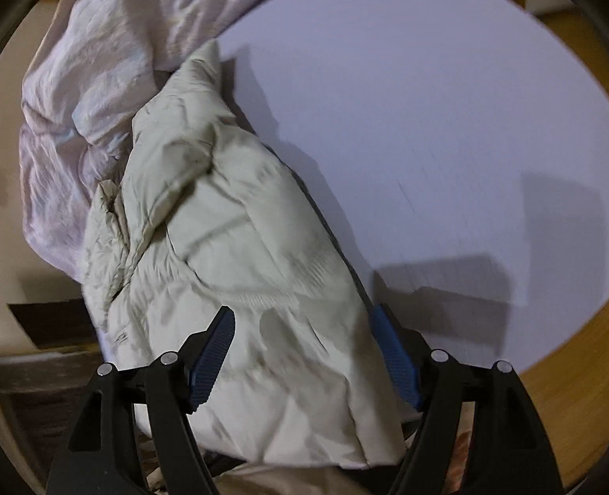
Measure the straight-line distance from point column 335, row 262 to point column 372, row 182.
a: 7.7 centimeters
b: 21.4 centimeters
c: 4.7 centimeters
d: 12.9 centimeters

c

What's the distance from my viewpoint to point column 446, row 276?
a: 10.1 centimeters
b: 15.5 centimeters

a

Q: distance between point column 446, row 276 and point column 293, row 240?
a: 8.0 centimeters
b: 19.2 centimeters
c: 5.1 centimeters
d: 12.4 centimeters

a

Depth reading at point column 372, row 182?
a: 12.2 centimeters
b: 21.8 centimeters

a

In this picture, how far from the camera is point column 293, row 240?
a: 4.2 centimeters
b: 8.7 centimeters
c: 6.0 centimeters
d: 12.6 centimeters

d

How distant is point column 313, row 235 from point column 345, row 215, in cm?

2.1 centimeters

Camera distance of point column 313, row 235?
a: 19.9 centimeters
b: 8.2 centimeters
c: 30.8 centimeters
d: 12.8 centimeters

d

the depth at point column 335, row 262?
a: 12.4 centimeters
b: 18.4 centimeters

a

